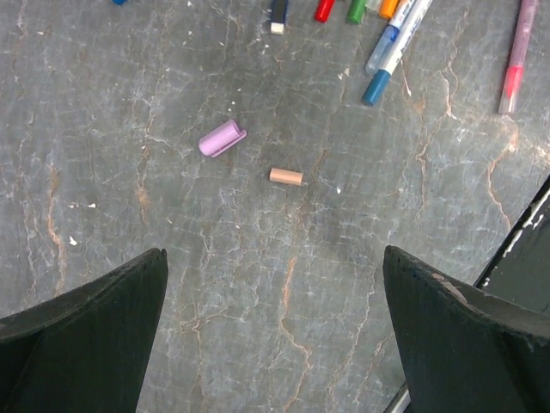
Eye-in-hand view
<question>What's the z-distance of point (324,343) from the camera?</question>
<answer>15 inches</answer>
<question>please estimate depth for point (294,223)</question>
<answer>15 inches</answer>
<question>What's the distance from my viewpoint to point (160,64)?</question>
<answer>14 inches</answer>
<question>How far into the scene is point (88,19), counting from the camera?</question>
<answer>14 inches</answer>
<question>Point (83,225) is how far from the camera?</question>
<answer>16 inches</answer>
<question>Let me know the depth of point (201,228).</question>
<answer>15 inches</answer>
<question>From this vantage point, how far off is point (419,197)?</question>
<answer>14 inches</answer>
